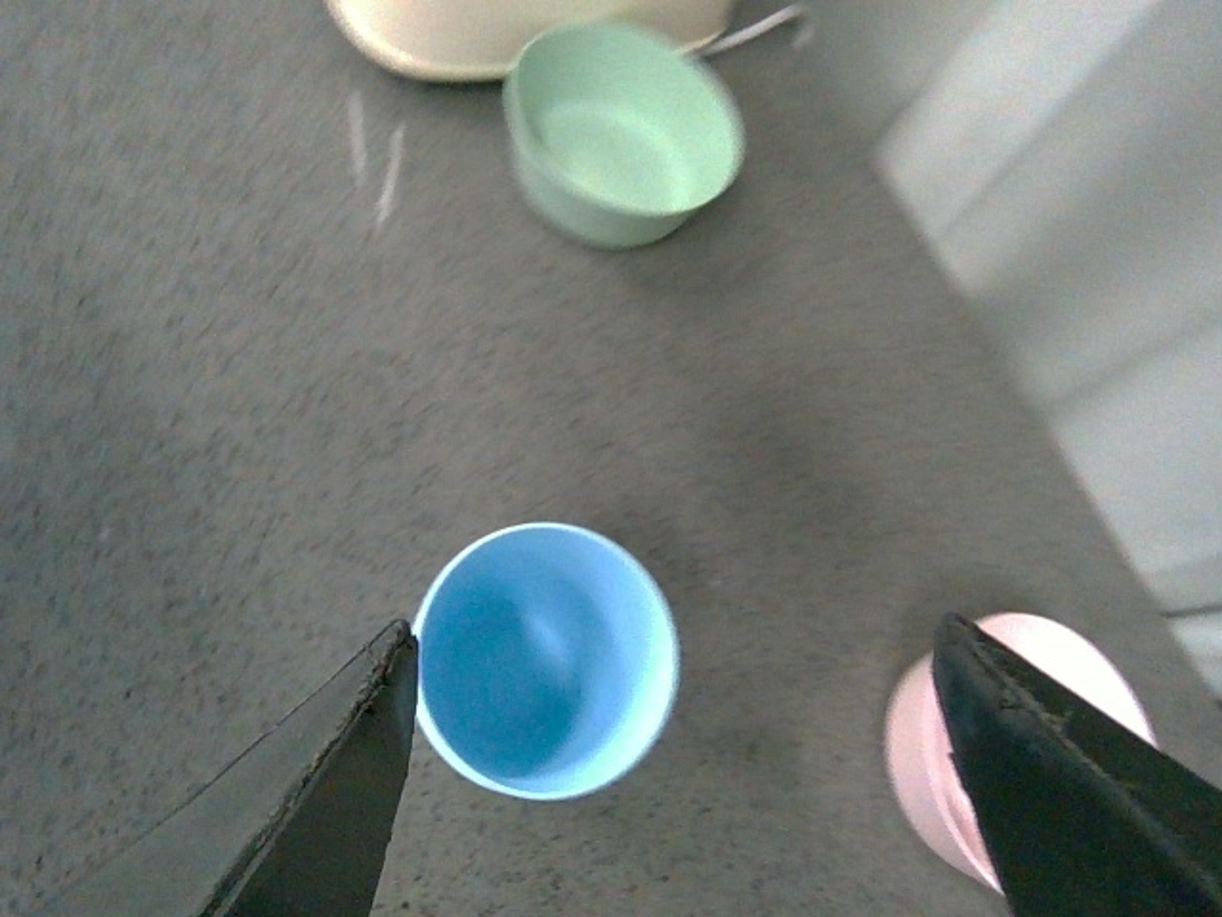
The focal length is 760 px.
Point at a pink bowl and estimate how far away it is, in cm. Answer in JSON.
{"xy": [919, 757], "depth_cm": 31.6}
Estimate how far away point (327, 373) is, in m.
0.33
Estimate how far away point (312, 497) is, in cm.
30.7
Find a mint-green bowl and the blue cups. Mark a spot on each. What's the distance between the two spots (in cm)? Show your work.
Mint-green bowl: at (625, 130), depth: about 42.4 cm
Blue cups: at (548, 660), depth: about 30.4 cm
Offset in the image plane: about 26.7 cm
Depth offset = 42.4 - 30.4 = 12.0 cm
Distance = sqrt(offset in the image plane^2 + depth offset^2) = sqrt(26.7^2 + 12.0^2) = 29.3 cm
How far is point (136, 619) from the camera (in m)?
0.27
